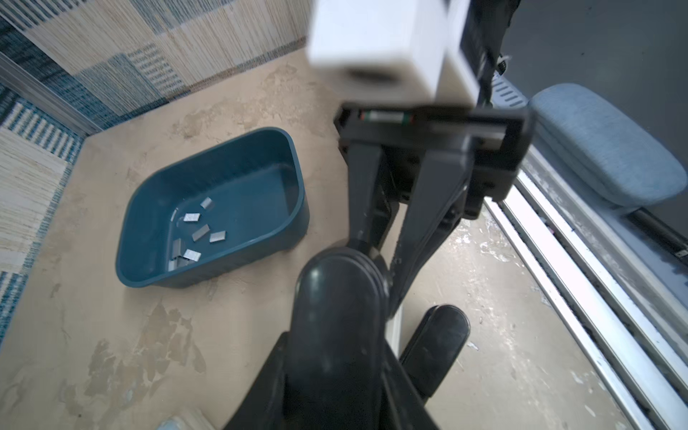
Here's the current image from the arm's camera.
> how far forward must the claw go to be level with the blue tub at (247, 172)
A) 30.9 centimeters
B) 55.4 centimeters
A)
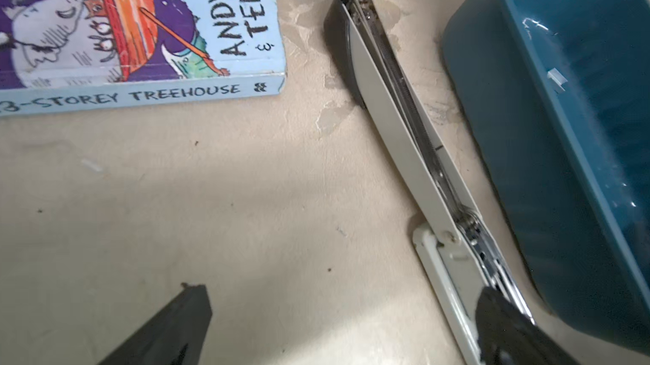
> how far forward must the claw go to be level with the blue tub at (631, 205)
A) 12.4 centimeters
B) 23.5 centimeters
A)
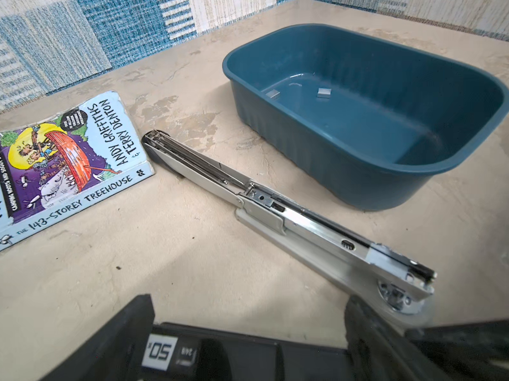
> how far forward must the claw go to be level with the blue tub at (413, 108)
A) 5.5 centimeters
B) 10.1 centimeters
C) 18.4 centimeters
C)
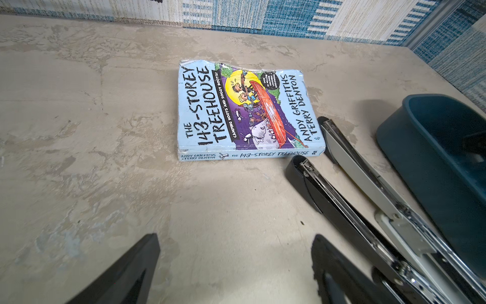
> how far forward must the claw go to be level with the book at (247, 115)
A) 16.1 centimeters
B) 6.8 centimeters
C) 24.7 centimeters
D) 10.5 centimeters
A)
